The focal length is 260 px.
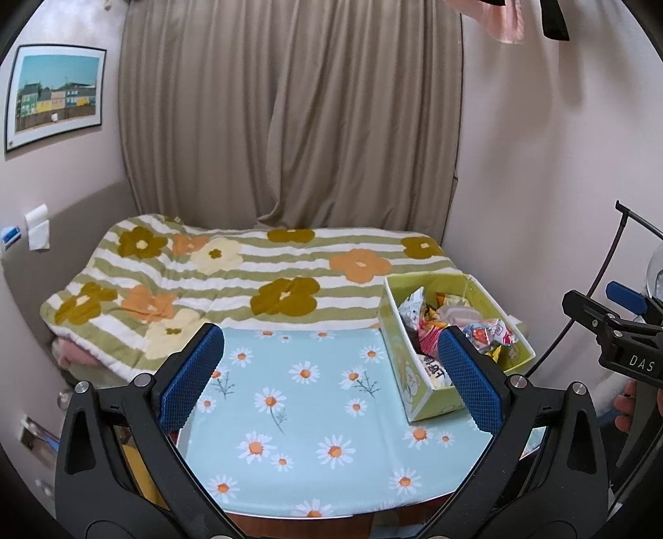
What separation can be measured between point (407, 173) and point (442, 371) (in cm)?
136.2

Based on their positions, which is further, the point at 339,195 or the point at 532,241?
the point at 339,195

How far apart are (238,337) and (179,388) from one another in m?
0.542

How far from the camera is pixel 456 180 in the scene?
57.49 inches

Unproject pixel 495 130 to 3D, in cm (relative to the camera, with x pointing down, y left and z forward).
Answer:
(-64.2, -85.7, 102.0)

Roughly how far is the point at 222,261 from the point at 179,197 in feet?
2.519

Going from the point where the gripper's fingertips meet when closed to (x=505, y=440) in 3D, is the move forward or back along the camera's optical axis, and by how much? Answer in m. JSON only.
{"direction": "back", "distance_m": 0.088}

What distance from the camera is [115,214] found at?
3.685ft

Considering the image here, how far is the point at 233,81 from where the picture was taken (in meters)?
1.157

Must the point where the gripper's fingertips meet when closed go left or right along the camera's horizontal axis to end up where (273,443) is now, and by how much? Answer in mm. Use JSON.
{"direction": "left", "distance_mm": 99}

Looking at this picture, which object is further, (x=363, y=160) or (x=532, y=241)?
(x=363, y=160)

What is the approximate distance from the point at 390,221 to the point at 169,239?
1.417 m

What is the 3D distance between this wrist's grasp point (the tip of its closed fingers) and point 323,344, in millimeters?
465

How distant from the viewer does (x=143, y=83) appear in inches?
39.85

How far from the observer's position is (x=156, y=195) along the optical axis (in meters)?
1.424

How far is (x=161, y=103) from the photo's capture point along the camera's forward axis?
1133 mm

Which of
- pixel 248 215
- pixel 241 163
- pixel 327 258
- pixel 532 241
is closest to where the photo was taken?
pixel 532 241

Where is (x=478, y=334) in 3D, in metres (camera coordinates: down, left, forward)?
(0.149, -0.271, 0.400)

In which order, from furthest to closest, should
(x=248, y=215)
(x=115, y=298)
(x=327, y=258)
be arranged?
(x=248, y=215), (x=327, y=258), (x=115, y=298)

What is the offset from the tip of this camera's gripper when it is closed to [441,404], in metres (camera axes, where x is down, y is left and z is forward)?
(0.216, -0.184, 0.214)

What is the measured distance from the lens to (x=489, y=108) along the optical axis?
1.030 meters

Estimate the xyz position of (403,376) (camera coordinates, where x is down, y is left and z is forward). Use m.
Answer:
(0.223, -0.131, 0.415)

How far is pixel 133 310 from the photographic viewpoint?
0.728m

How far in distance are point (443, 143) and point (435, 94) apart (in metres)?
0.326

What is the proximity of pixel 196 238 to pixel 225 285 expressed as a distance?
0.552 m

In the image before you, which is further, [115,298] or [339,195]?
[339,195]

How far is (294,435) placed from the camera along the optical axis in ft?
1.181
